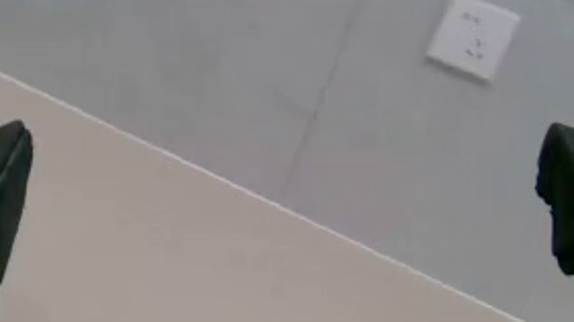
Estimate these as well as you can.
From the camera's point of view, is pixel (257, 185) more than 85 in away?
(A) Yes (B) No
B
Who is nearer to the camera, pixel (70, 284) or pixel (505, 103)?
(A) pixel (70, 284) (B) pixel (505, 103)
A
the depth at pixel (474, 68)?
(A) 17 in (B) 36 in (C) 74 in (D) 8 in
B
Please report the distance between the lens and pixel (447, 33).
(A) 16 in (B) 36 in (C) 77 in
B
Please report the distance between the lens and pixel (128, 29).
(A) 41 in (B) 23 in (C) 7 in (D) 13 in
A
